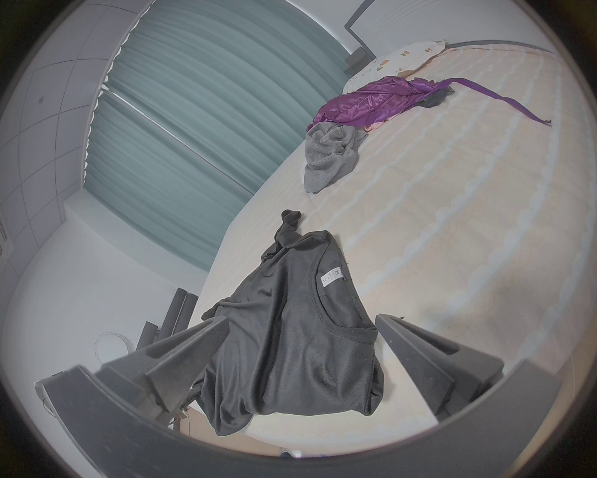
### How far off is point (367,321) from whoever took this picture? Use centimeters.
15.4 centimeters

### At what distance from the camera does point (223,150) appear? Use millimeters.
1382 millimeters

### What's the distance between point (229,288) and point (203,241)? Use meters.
1.851 meters

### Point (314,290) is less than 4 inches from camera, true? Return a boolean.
false

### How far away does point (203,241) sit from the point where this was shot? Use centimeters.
205.2 centimeters

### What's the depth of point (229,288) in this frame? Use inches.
21.5 inches

